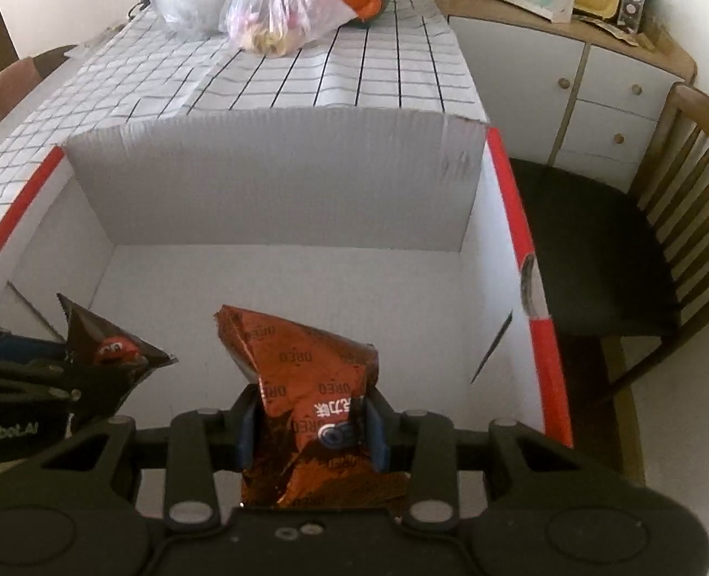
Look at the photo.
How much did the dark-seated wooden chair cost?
I can't tell the chair's price from a photo.
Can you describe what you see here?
My gripper is holding a shiny orange-brown foil packet over an open cardboard box with red edges, with another gripper holding a dark packet at the left, and a checked tablecloth, plastic bags, a chair and a white cabinet beyond.
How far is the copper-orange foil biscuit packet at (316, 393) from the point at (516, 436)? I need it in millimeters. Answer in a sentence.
The direct distance between the copper-orange foil biscuit packet at (316, 393) and the point at (516, 436) works out to 63 mm.
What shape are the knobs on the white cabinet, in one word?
Round
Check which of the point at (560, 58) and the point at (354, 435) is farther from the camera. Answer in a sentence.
Of the point at (560, 58) and the point at (354, 435), the more remote from the camera is the point at (560, 58).
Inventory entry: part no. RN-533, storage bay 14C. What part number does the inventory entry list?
The entry lists part number RN-533.
